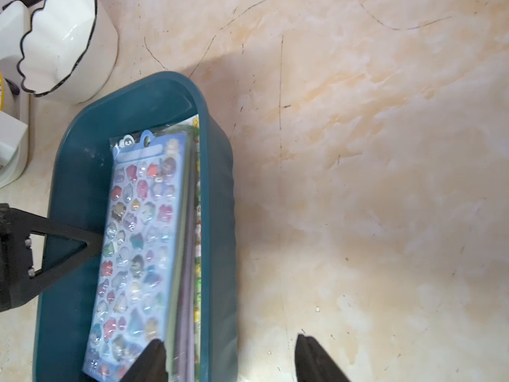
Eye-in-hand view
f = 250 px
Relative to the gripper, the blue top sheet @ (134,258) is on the left.
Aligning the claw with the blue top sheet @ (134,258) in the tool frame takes 8 centimetres to the left and 4 centimetres down.
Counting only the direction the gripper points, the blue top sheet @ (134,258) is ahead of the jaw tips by 11 centimetres.
